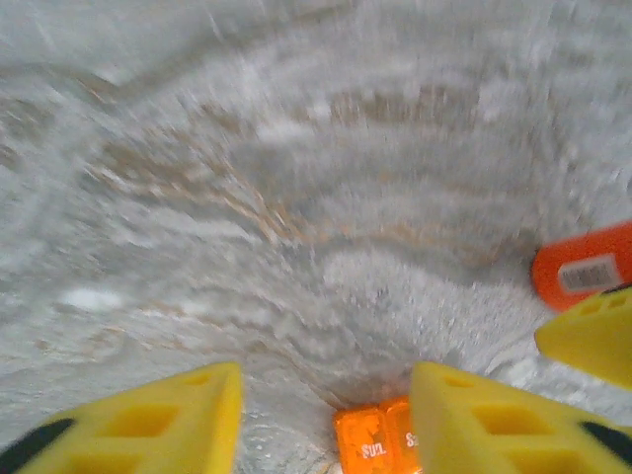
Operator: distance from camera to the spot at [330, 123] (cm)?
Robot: 27.3cm, roughly.
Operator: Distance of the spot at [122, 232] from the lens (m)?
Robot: The camera is 0.233m from the spot at [122, 232].
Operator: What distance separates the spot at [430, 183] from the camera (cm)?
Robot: The spot at [430, 183] sits about 27.6cm away.
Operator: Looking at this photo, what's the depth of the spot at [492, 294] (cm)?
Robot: Its depth is about 26.6cm.
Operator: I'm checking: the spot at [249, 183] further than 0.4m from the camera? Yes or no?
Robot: no
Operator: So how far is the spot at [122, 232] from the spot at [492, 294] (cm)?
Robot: My estimate is 24.3cm.
